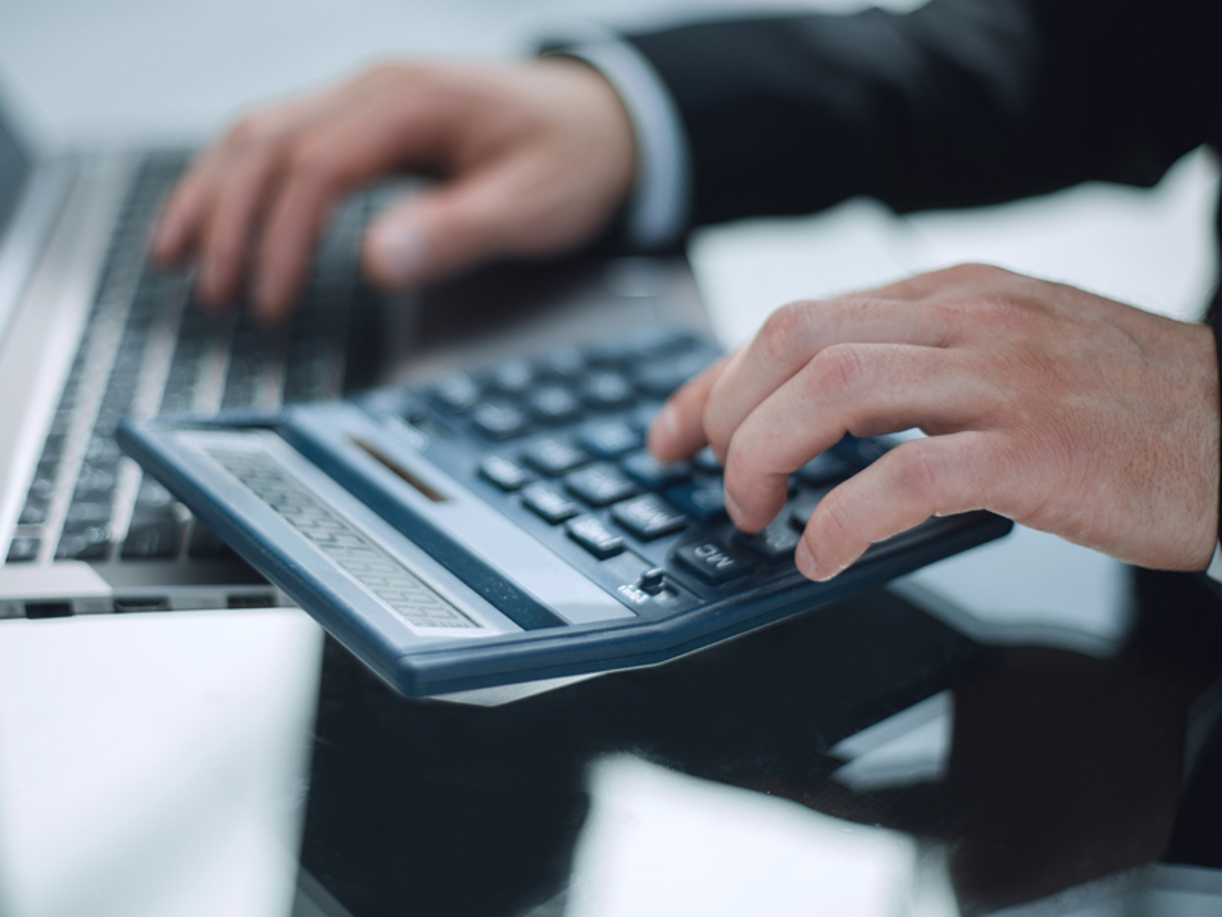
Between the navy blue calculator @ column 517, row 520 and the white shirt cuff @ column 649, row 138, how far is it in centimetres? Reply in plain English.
About 23.6 cm, straight-line.

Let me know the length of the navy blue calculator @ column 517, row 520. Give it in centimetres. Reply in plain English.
I'd guess 20.6 cm.

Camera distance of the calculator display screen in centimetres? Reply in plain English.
It's roughly 36.3 cm from the lens.

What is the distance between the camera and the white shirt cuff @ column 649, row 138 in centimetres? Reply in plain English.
Its depth is about 57.6 cm.

